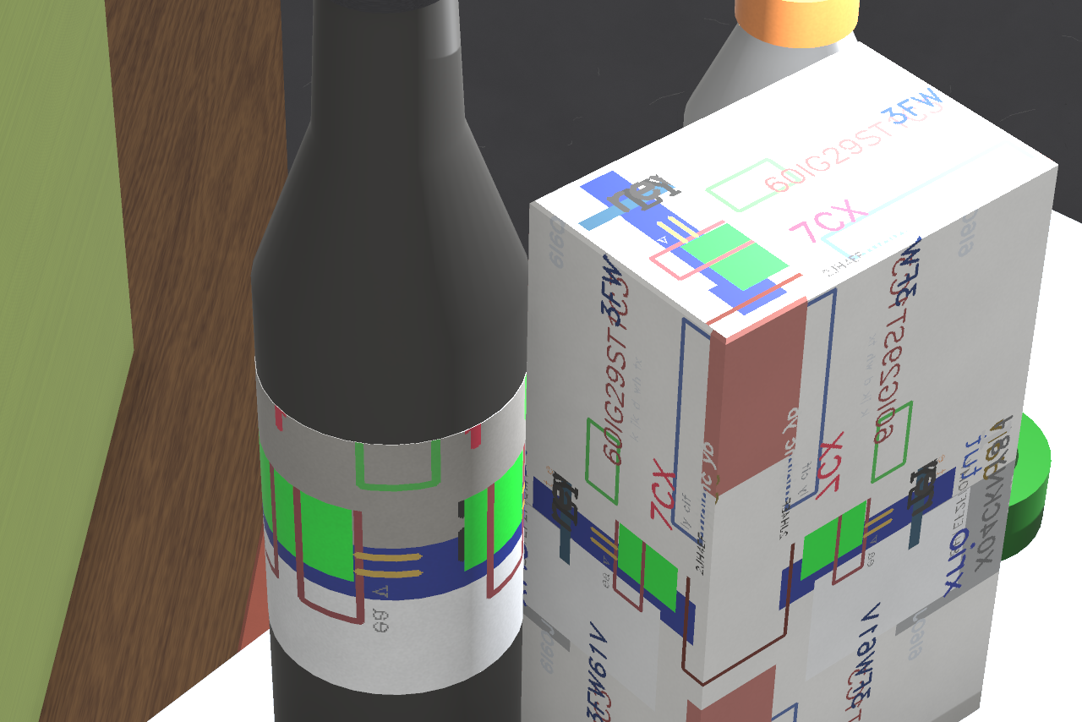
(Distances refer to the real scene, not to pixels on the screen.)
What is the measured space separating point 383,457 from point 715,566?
0.245ft

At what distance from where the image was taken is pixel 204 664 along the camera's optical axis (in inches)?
111.12

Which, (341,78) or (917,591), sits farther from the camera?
(917,591)

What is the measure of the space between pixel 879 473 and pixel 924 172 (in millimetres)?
67

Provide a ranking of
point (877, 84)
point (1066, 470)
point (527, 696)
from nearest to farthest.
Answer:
point (877, 84) → point (527, 696) → point (1066, 470)

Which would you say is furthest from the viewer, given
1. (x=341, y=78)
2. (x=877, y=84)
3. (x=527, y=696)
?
(x=527, y=696)

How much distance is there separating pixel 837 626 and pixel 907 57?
3.707 ft

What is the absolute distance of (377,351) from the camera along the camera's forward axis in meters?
0.664

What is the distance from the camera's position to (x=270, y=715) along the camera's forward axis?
777mm

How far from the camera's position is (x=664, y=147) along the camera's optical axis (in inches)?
26.73

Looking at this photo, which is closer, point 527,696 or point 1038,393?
point 527,696

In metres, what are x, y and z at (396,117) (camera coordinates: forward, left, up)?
(0.644, 0.029, 0.049)

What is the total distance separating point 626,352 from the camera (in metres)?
0.658

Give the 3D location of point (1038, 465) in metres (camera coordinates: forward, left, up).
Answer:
(0.824, -0.128, -0.027)

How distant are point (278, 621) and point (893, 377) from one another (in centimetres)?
15.7

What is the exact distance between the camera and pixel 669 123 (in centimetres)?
185.1

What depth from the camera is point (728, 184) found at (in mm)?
669

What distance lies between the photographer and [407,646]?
0.718 meters

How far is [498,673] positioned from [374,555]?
0.056m

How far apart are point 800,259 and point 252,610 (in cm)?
110.1

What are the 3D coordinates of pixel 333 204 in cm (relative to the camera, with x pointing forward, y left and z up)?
(65.7, 4.3, 3.2)

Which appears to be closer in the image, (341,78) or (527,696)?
(341,78)

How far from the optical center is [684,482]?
66.2 cm
